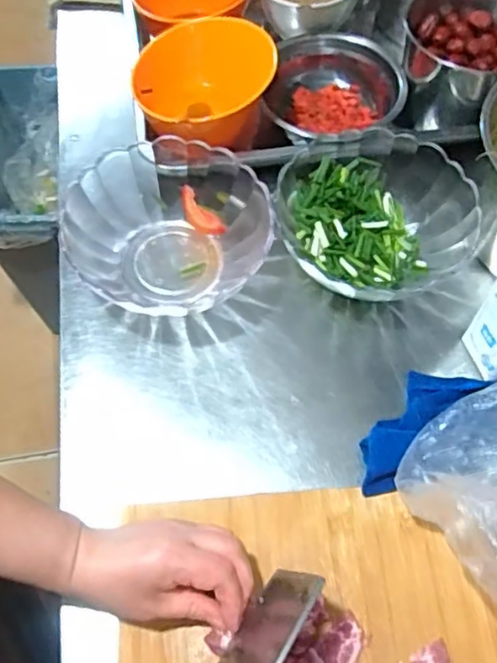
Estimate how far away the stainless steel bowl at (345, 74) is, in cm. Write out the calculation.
Opposite edges: (266, 92), (408, 92)
Actual size ≈ 15.6 cm
Apparent size = 408 - 266 = 142 px
Focal length ≈ 620 px
Distance = focal length × actual size / apparent size = 620 × 15.6 / 142 = 68.1 cm
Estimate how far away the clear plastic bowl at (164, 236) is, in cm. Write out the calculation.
Opposite edges: (60, 226), (274, 226)
Actual size ≈ 20.9 cm
Apparent size = 274 - 60 = 214 px
Distance = focal length × actual size / apparent size = 620 × 20.9 / 214 = 60.6 cm
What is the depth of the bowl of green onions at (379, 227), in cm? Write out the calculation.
Opposite edges: (275, 215), (482, 215)
Actual size ≈ 20.3 cm
Apparent size = 482 - 275 = 207 px
Distance = focal length × actual size / apparent size = 620 × 20.3 / 207 = 60.8 cm
